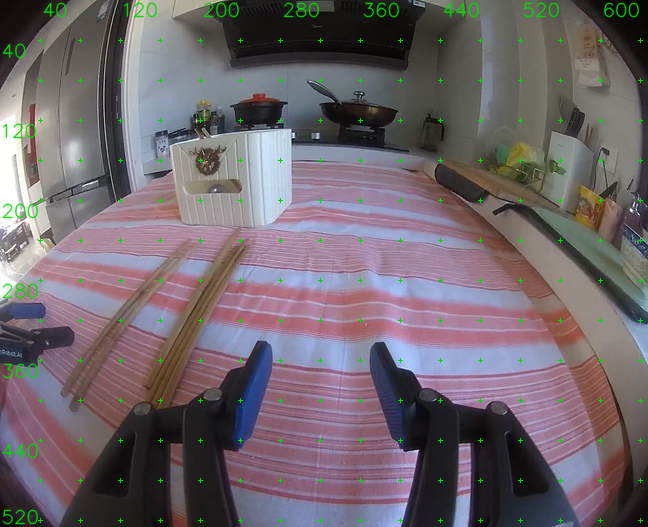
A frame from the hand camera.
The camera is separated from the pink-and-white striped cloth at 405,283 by 23 centimeters.
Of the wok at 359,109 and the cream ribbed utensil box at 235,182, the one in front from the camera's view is the cream ribbed utensil box.
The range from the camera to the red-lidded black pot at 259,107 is 80 centimeters.
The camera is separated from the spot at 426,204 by 43 centimeters.
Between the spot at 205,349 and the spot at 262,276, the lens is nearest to the spot at 205,349.
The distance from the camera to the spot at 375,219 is 35 centimeters.
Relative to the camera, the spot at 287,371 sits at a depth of 15 centimeters.
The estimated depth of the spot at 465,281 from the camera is 23 centimeters.
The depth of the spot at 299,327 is 18 centimeters.
